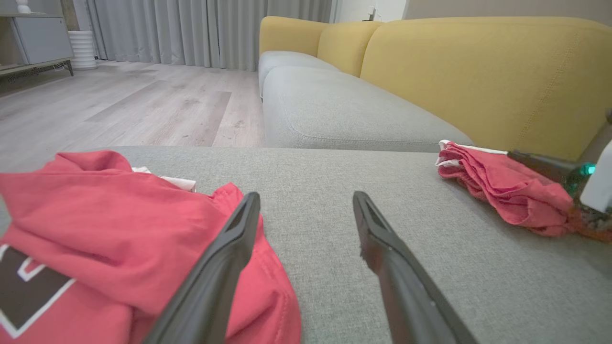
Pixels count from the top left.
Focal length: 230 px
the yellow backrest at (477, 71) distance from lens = 695 mm.
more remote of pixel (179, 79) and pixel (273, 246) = Pixel (179, 79).
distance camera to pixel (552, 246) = 217 mm.
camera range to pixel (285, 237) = 194 mm.
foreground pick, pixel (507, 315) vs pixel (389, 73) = Pixel (507, 315).
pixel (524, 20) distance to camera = 605 mm.
